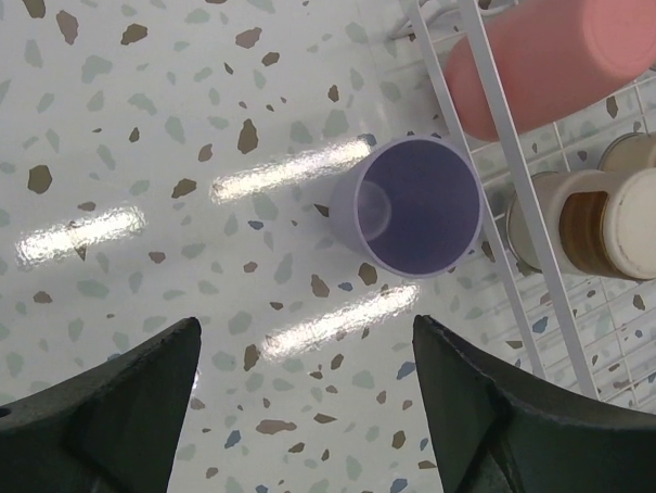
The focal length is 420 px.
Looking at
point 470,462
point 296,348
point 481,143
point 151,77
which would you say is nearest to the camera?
point 470,462

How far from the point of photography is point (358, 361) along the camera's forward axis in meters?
0.340

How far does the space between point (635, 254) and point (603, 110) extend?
8.22 inches

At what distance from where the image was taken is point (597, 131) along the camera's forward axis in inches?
14.99

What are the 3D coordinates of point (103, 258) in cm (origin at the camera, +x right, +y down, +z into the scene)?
(-15.5, 0.9, 29.1)

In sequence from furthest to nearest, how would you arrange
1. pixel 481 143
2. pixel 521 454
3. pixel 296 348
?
pixel 481 143
pixel 296 348
pixel 521 454

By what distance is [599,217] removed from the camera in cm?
23.6

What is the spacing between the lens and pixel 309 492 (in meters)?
0.337

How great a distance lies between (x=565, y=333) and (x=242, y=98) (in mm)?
272

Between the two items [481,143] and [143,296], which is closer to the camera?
[143,296]

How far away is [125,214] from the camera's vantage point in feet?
0.959

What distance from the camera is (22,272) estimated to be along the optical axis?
27.9 cm

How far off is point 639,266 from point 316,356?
22.2cm

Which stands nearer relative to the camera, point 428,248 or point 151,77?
point 428,248

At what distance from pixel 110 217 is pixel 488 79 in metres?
0.256

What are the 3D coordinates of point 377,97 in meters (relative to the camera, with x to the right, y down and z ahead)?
(0.039, -0.116, 0.330)

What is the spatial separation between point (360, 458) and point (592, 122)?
0.360m

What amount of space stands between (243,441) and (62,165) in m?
0.236

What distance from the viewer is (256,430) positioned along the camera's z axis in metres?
0.324

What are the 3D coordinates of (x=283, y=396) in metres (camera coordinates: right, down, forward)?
(-0.035, 0.117, 0.327)

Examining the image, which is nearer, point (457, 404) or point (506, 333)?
point (457, 404)

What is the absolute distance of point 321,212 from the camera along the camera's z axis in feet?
1.066

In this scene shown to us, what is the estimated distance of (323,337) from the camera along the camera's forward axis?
33.2 centimetres
